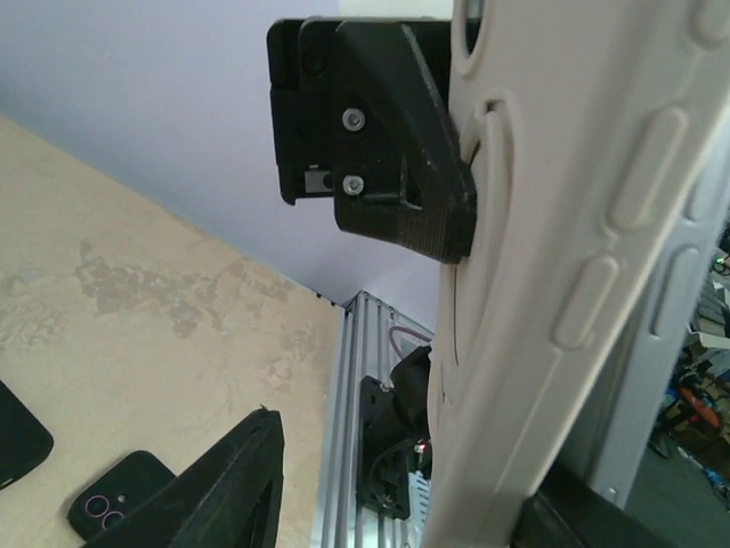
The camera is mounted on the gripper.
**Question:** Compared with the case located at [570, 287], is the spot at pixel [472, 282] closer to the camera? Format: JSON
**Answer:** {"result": false}

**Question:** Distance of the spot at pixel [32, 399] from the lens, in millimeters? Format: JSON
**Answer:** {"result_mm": 372}

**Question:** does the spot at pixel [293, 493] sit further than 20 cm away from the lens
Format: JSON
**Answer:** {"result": true}

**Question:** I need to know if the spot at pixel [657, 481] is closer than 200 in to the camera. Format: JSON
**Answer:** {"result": true}

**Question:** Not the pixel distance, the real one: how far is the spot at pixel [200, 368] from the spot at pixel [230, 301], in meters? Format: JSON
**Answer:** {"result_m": 0.131}

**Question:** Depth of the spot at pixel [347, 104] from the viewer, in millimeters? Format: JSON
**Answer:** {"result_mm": 132}

